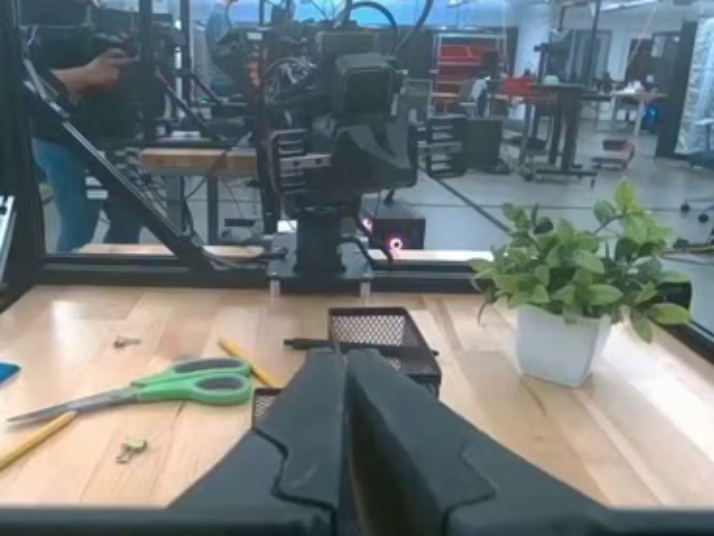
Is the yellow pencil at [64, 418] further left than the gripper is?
yes
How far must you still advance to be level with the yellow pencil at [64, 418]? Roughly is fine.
Estimated 30 centimetres.
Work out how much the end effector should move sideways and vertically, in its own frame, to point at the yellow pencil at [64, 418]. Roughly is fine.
Move the gripper 18 centimetres left and 20 centimetres down.
